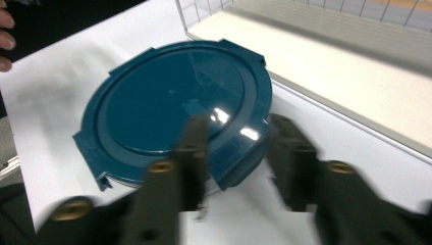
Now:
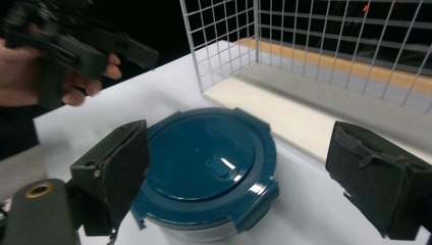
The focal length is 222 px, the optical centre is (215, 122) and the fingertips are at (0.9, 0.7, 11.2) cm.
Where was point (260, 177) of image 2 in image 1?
[249, 122]
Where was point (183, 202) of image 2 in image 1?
[151, 156]
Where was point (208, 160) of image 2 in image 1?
[184, 104]
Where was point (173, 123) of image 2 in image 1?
[144, 62]
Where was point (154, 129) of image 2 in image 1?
[119, 71]
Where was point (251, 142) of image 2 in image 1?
[239, 79]
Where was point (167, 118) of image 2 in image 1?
[136, 58]
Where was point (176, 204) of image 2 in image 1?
[143, 159]
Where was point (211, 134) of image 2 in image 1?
[190, 72]
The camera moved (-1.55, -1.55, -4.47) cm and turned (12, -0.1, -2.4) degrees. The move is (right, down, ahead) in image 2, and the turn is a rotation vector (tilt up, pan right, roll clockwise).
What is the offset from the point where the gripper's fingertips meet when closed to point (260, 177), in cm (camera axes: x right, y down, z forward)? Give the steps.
Match in image 1: (249, 122)
Lens distortion: small
Corrected for the turn = (249, 122) rotated by (-12, 0.1, 2.4) degrees = (249, 171)
Disparity in x = 249 − 260 = -11 px
Pixels from centre = 249 − 215 = 34 px
Depth = (focal length × move right − pixels from centre × move ahead) ÷ disparity = (222 × (-1.55) − 34 × (-4.47)) ÷ (-11) = (-344.1 − (-151.98)) ÷ (-11) = -192.12 ÷ (-11) = 17.5 cm
Right of the camera = (x − centre x) × depth ÷ focal length = (260 − 215) × 17.5 ÷ 222 = 3.5 cm
Down from the camera = (y − centre y) × depth ÷ focal length = (177 − 122) × 17.5 ÷ 222 = 4.3 cm
Offset = (right, down, depth) − fingertips = (3.5, 4.3, 17.5) − (0.9, 0.7, 11.2) = (2.6, 3.6, 6.3) cm
Between the fingers? no
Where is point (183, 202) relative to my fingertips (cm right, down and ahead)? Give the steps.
Match in image 1: (151, 156)
Lens distortion: small
Corrected for the turn = (151, 156) rotated by (-12, 0.1, 2.4) degrees = (145, 203)
Disparity in x = 145 − 183 = -38 px
Pixels from centre = 145 − 215 = -70 px
Depth = (focal length × move right − pixels from centre × move ahead) ÷ disparity = (222 × (-1.55) − (-70) × (-4.47)) ÷ (-38) = (-344.1 − 312.9) ÷ (-38) = -657 ÷ (-38) = 17.3 cm
Right of the camera = (x − centre x) × depth ÷ focal length = (183 − 215) × 17.3 ÷ 222 = -2.5 cm
Down from the camera = (y − centre y) × depth ÷ focal length = (202 − 122) × 17.3 ÷ 222 = 6.2 cm
Offset = (right, down, depth) − fingertips = (-2.5, 6.2, 17.3) − (0.9, 0.7, 11.2) = (-3.4, 5.5, 6.1) cm
Between the fingers? no
